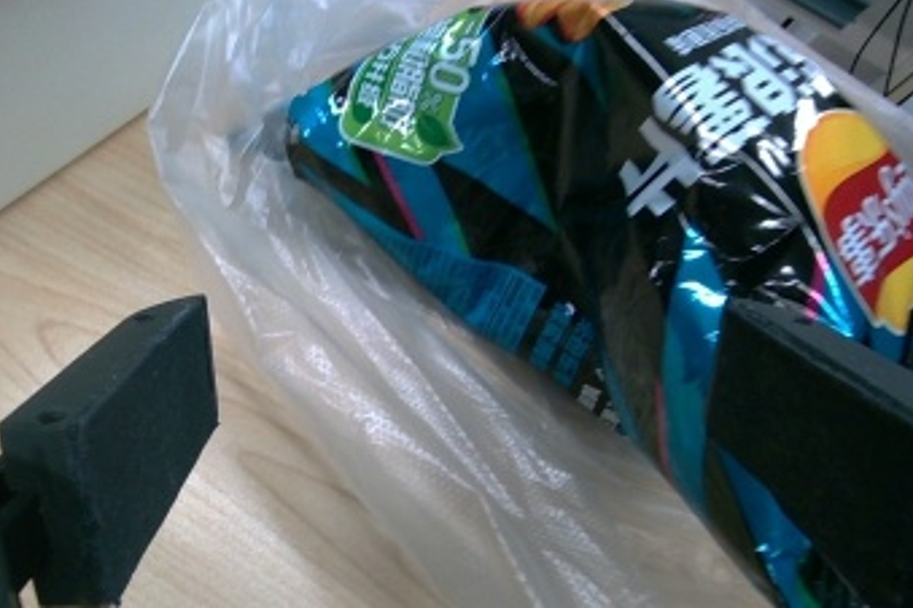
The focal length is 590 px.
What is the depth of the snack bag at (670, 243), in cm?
16.1
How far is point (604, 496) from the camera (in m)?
0.18
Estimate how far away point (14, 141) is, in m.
0.17
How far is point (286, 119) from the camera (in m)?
0.18
